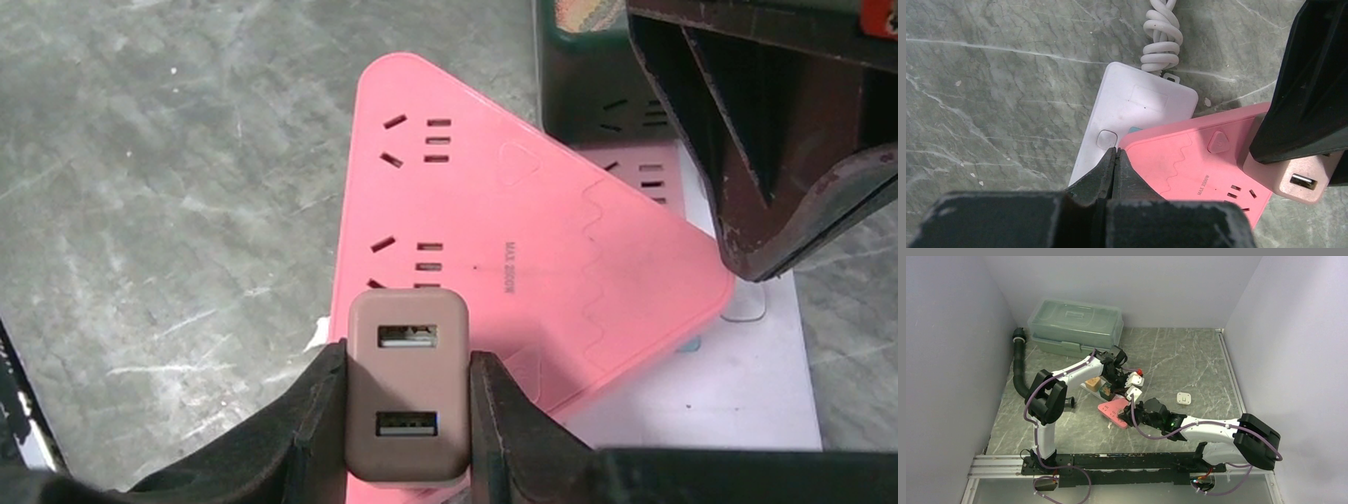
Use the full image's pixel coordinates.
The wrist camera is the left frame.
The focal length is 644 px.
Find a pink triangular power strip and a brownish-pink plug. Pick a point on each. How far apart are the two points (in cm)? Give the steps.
Pink triangular power strip: pixel (501, 228), depth ≈ 19.0 cm
Brownish-pink plug: pixel (408, 405), depth ≈ 12.9 cm
Offset in the image plane ≈ 4.7 cm
Depth offset = 19.0 − 12.9 = 6.1 cm
Straight-line distance = √(offset in the image plane² + depth offset²) = √(4.7² + 6.1²) = 7.7 cm
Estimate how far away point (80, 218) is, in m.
0.279
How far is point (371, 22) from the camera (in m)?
0.291
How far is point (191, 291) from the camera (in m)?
0.262
